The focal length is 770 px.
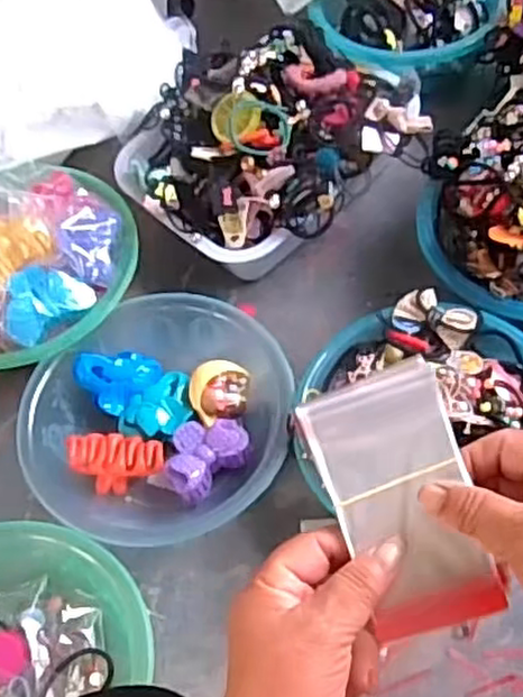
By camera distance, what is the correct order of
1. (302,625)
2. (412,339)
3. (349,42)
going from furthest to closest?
(349,42)
(412,339)
(302,625)

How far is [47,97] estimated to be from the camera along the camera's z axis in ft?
2.75

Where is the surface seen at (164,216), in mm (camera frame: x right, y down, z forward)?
(-92, -125, 780)

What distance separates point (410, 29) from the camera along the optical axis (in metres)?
0.89

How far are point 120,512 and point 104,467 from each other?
4.3cm

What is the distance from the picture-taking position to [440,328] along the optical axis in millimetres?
665

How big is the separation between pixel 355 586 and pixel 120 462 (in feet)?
1.33

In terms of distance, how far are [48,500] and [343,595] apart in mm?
417

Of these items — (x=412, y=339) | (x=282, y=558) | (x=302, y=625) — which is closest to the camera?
(x=302, y=625)

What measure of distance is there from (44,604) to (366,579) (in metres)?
0.42

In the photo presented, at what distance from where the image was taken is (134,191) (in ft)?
2.71

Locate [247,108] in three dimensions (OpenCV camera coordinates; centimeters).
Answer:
(-1.1, -22.3, 76.4)

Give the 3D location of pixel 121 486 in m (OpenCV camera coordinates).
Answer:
(-0.130, 0.131, 0.719)

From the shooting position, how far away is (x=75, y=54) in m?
0.88

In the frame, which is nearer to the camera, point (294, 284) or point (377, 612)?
point (377, 612)

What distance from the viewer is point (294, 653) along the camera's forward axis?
297 mm

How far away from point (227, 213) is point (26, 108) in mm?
244

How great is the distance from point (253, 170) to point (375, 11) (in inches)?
10.87

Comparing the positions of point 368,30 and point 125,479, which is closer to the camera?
point 125,479

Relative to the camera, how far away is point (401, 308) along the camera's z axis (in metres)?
0.68

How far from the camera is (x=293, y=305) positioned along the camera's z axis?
2.647 ft

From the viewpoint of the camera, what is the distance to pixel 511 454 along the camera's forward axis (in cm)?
33.5

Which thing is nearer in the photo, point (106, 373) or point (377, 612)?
point (377, 612)
